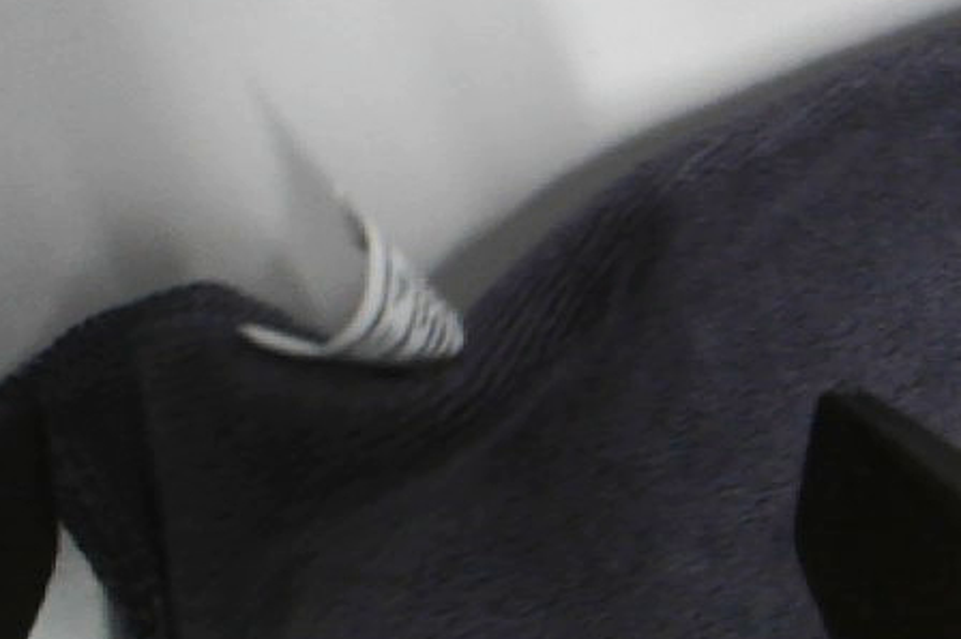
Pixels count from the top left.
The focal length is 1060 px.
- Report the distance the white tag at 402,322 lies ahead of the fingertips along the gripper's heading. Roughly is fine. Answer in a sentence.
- The forward distance from the fingertips along the gripper's axis to the white tag at 402,322 is 2 centimetres.
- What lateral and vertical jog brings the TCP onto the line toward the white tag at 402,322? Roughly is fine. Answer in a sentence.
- For a straight-on approach to the white tag at 402,322, shift the end effector 0 centimetres to the left and 1 centimetre up.
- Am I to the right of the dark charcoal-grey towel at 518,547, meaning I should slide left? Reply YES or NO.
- NO
